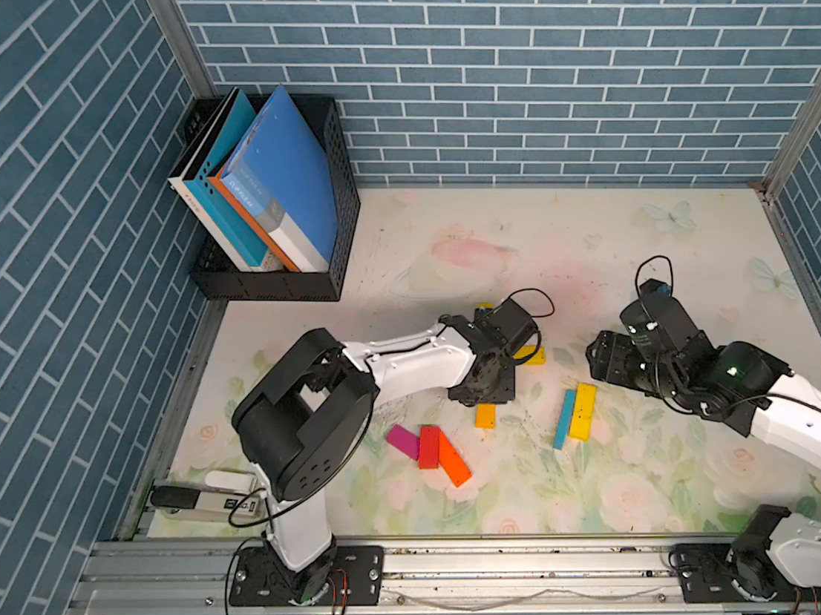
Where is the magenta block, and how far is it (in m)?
(398, 438), 0.872 m
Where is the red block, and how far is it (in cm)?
(430, 450), 84.3 cm
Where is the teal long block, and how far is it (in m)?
(567, 409), 0.877 m
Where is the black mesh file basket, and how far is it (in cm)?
(215, 271), 105.3 cm
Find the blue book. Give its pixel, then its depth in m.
(283, 166), 0.981 m
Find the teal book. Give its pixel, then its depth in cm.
(192, 178), 81.5 cm
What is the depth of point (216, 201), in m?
0.853
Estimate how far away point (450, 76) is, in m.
1.057
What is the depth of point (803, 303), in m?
1.058
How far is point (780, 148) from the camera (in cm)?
120.1
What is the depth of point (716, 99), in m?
1.102
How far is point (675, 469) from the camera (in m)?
0.852
